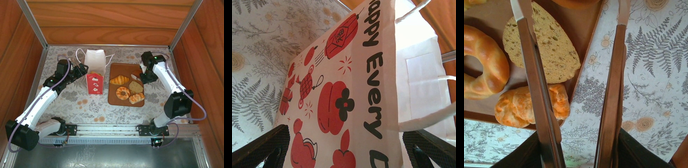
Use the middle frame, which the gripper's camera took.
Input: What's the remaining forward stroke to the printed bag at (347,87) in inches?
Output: Approx. 1.7 in.
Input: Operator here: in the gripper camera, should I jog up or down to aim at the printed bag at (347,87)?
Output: Go up to aim at the printed bag at (347,87).
